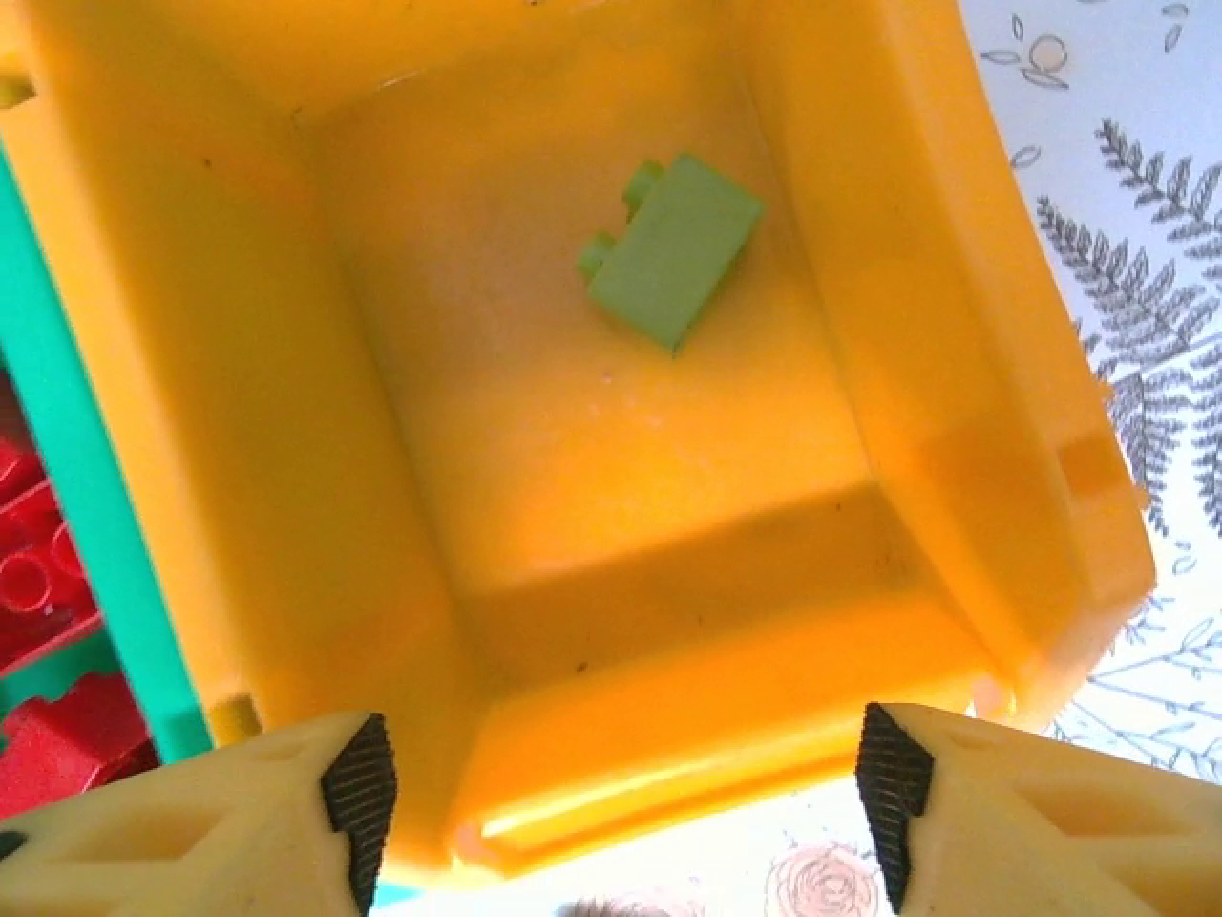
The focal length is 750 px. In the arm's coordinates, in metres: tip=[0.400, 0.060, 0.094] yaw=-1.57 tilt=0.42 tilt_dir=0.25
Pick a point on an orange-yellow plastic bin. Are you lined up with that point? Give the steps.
Orange-yellow plastic bin: at (621, 574)
Going straight down, the gripper lands at: (657, 603)
Gap right in the image ≈ -0.008 m
Gap up in the image ≈ 0.007 m
Image right, in the arm's axes = (cos(yaw), sin(yaw)) = (cos(-1.57), sin(-1.57)) = (0.001, -1.000)
Image up, in the arm's axes = (-sin(yaw), cos(yaw)) = (1.000, 0.001)
Move = gap right × image right + gap up × image up = -0.008 × (0.001, -1.000) + 0.007 × (1.000, 0.001) = (0.007, 0.008) m
New position = tip + move = (0.400, 0.060) + (0.007, 0.008) = (0.407, 0.068) m
Length of the move = √(0.007² + 0.008²) = 0.011 m
Lined up (within 0.02 m)? 0.011 < 0.02, so yes
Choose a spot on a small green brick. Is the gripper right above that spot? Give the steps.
Small green brick: at (694, 218)
Going straight down, the gripper lands at: (657, 603)
Gap right in the image ≈ 0.009 m
Gap up in the image ≈ 0.079 m
Image right, in the arm's axes = (cos(yaw), sin(yaw)) = (cos(-1.57), sin(-1.57)) = (0.001, -1.000)
Image up, in the arm's axes = (-sin(yaw), cos(yaw)) = (1.000, 0.001)
Move = gap right × image right + gap up × image up = 0.009 × (0.001, -1.000) + 0.079 × (1.000, 0.001) = (0.079, -0.009) m
New position = tip + move = (0.400, 0.060) + (0.079, -0.009) = (0.479, 0.051) m
Length of the move = √(0.079² + (-0.009)²) = 0.080 m
Lined up (within 0.02 m)? 0.080 ≥ 0.02, so no
